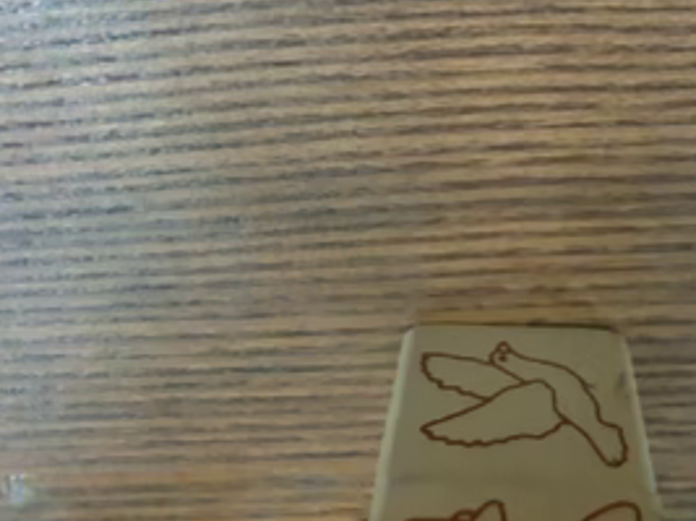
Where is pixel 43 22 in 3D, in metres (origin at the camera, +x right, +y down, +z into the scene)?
(-0.034, -0.027, 0.105)

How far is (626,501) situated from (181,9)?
7.3 centimetres

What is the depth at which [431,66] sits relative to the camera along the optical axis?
0.10m

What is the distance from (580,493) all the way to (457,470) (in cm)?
1.3

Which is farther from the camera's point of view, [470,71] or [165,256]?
[165,256]

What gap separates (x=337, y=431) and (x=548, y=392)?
0.04 meters

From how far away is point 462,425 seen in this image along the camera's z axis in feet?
0.31

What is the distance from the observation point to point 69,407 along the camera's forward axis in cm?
13.4

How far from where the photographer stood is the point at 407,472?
0.09 m

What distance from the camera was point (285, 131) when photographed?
106 millimetres

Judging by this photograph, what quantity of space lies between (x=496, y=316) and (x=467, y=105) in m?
0.03

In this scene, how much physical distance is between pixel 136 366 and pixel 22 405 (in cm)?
2.0

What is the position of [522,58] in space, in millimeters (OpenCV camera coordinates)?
(20, -23, 96)

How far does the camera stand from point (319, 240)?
112 mm

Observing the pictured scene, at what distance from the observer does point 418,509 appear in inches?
3.26

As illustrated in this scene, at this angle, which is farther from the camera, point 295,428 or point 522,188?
point 295,428

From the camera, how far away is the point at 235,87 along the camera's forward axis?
10.5cm

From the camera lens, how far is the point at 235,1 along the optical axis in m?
0.10

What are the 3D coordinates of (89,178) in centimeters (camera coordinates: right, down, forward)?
(-3.1, -1.0, 11.4)

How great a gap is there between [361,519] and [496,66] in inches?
2.97

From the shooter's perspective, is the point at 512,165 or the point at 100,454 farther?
the point at 100,454
